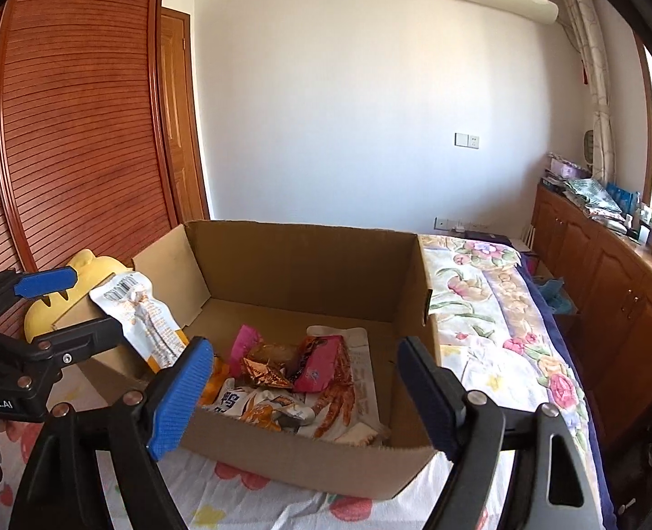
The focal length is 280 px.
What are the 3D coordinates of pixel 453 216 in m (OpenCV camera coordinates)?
(0.713, -0.272, 1.433)

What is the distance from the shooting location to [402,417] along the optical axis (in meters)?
0.16

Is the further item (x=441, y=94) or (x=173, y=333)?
(x=441, y=94)

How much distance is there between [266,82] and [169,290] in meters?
1.44

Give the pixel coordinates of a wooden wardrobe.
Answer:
[61, 123]

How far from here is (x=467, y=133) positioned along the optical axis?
1.20m

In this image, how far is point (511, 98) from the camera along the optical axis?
1.03 m

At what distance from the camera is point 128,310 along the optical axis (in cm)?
17.8

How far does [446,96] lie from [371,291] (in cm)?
135.3

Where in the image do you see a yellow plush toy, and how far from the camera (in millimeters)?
(66,296), 401 millimeters

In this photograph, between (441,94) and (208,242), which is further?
(441,94)

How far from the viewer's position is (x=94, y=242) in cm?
57.9

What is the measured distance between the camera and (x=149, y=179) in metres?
0.76

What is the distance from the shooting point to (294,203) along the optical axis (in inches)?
63.06

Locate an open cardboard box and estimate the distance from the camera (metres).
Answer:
(312, 264), 0.268 metres

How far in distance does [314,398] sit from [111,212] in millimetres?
793

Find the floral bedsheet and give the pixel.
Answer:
(485, 301)

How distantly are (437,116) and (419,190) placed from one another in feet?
1.36

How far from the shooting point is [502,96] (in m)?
1.04

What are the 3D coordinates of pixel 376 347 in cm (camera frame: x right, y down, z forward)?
(4.8, 7.7, 25.3)

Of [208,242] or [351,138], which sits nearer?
[208,242]
